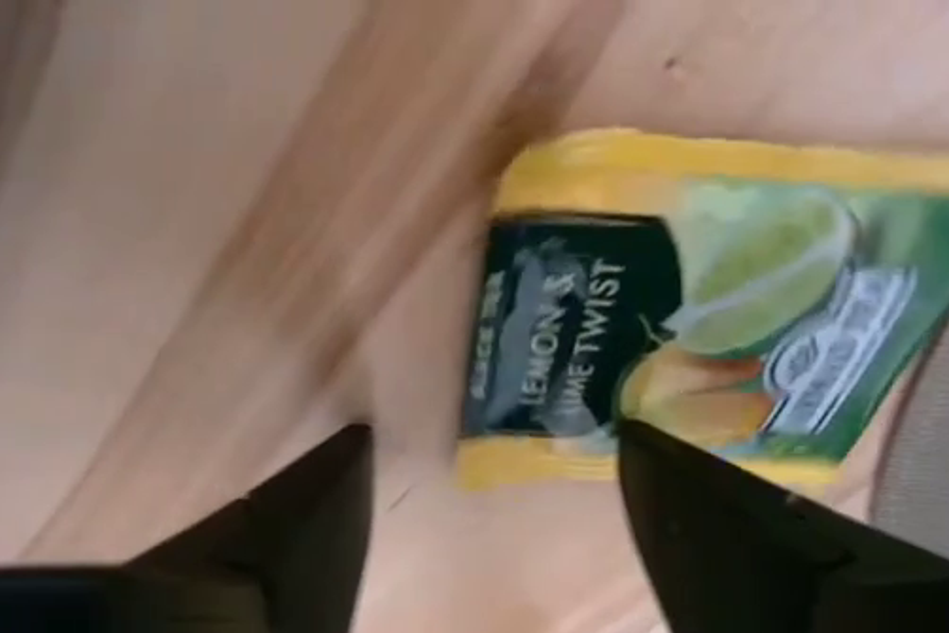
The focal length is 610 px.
Operator: What distance lies between the lemon tea packet and the tips of the gripper in cm? Digits only.
Robot: 4.7
